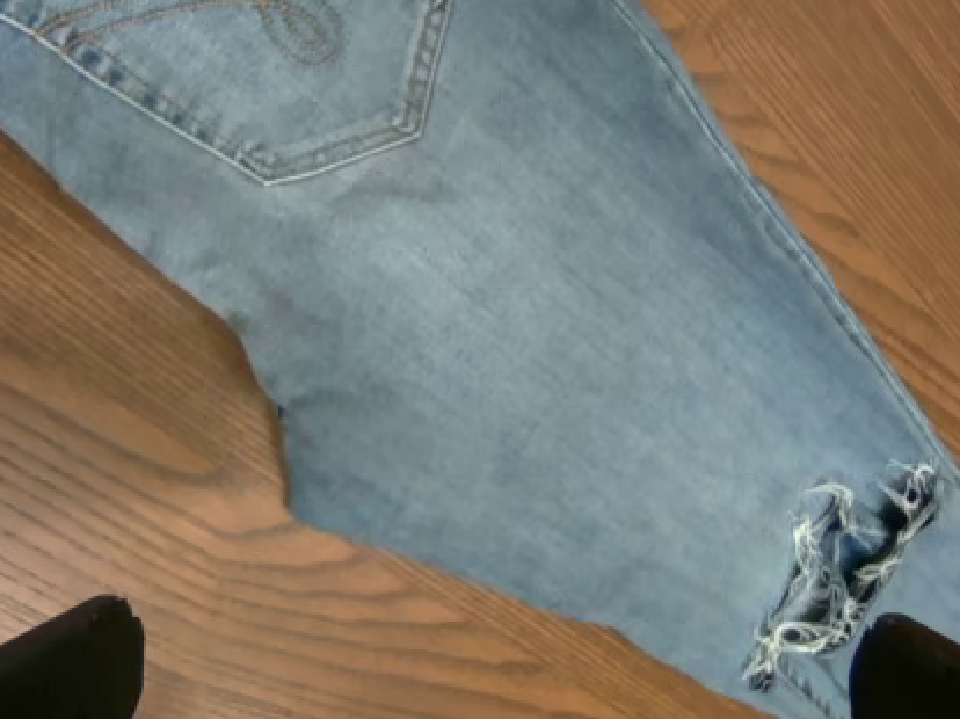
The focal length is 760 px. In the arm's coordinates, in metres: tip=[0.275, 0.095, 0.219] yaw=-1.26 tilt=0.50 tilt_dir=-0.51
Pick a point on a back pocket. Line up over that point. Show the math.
Back pocket: pixel (272, 47)
Spot straight below the gripper: (291, 392)
Gap right in the picture: about -0.004 m
Gap up in the picture: about 0.135 m
Picture right, in the arm's axes = (cos(yaw), sin(yaw)) = (cos(-1.26), sin(-1.26)) = (0.306, -0.952)
Picture up, in the arm's axes = (-sin(yaw), cos(yaw)) = (0.952, 0.306)
Move = gap right * picture right + gap up * picture up = -0.004 * (0.306, -0.952) + 0.135 * (0.952, 0.306) = (0.127, 0.045) m
Goal = tip + move = (0.275, 0.095) + (0.127, 0.045) = (0.402, 0.140) m
Distance to move = sqrt(0.127^2 + 0.045^2) = 0.135 m
Already lined up (within 0.02 m)? 0.135 >= 0.02, so no
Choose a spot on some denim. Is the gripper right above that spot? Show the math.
Denim: pixel (395, 140)
Spot straight below the gripper: (291, 392)
Gap right in the picture: about 0.044 m
Gap up in the picture: about 0.104 m
Picture right, in the arm's axes = (cos(yaw), sin(yaw)) = (cos(-1.26), sin(-1.26)) = (0.306, -0.952)
Picture up, in the arm's axes = (-sin(yaw), cos(yaw)) = (0.952, 0.306)
Move = gap right * picture right + gap up * picture up = 0.044 * (0.306, -0.952) + 0.104 * (0.952, 0.306) = (0.112, -0.010) m
Goal = tip + move = (0.275, 0.095) + (0.112, -0.010) = (0.387, 0.085) m
Distance to move = sqrt(0.112^2 + (-0.010)^2) = 0.112 m
Lined up (within 0.02 m)? 0.112 >= 0.02, so no
